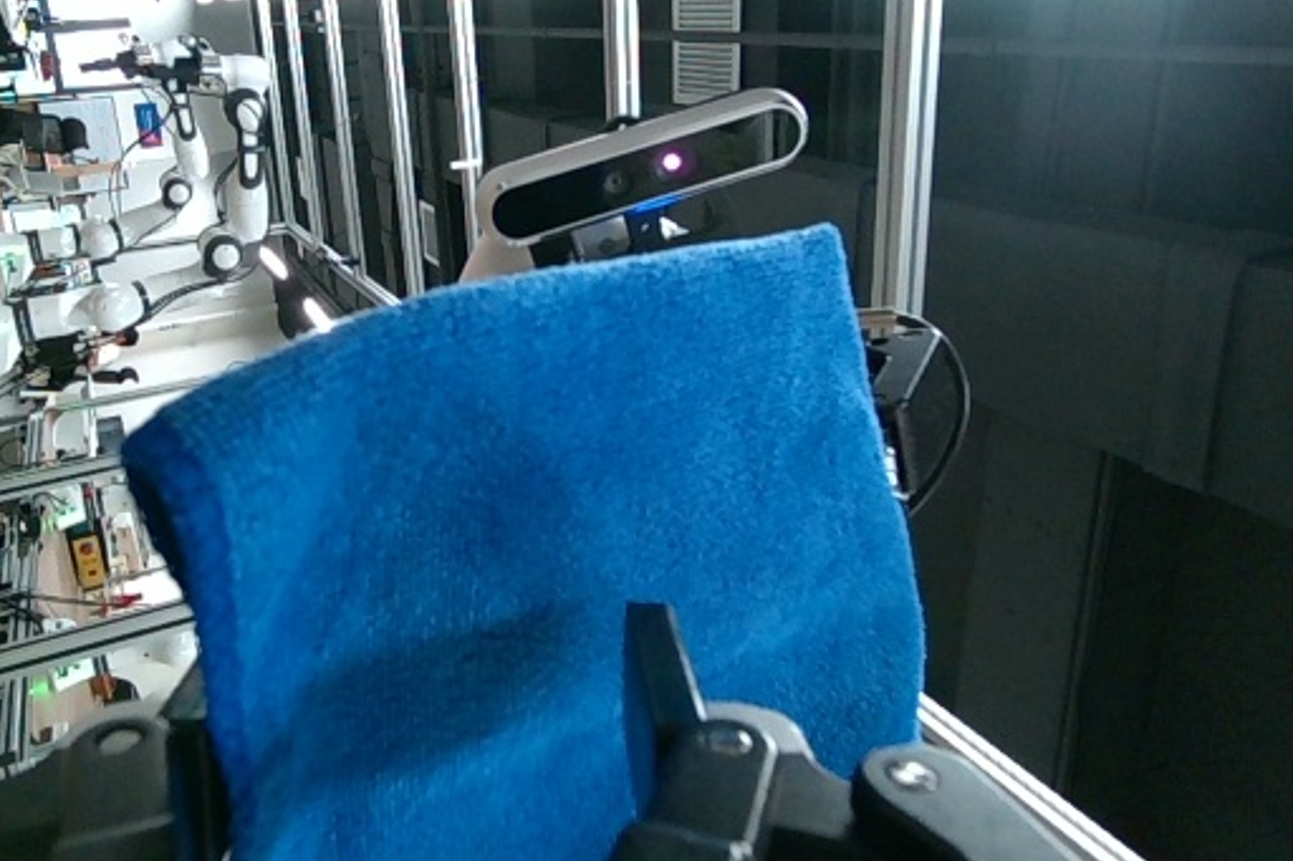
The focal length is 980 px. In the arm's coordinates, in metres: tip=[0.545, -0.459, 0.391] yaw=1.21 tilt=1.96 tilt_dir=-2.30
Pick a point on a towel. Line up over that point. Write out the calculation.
Towel: at (531, 536)
Where the gripper would land: left of the image
Offset right in the image ≈ 0.008 m
Offset up in the image ≈ -0.032 m
Image right, in the arm's axes = (cos(yaw), sin(yaw)) = (cos(1.21), sin(1.21)) = (0.353, 0.936)
Image up, in the arm's axes = (-sin(yaw), cos(yaw)) = (-0.936, 0.353)
Move = offset right × image right + offset up × image up = 0.008 × (0.353, 0.936) + (-0.032) × (-0.936, 0.353) = (0.033, -0.004) m
Goal = tip + move = (0.545, -0.459) + (0.033, -0.004) = (0.578, -0.463) m
Distance to move = √(0.033² + (-0.004)²) = 0.033 m
Lined up to begin with (within 0.02 m)? 0.033 ≥ 0.02, so no
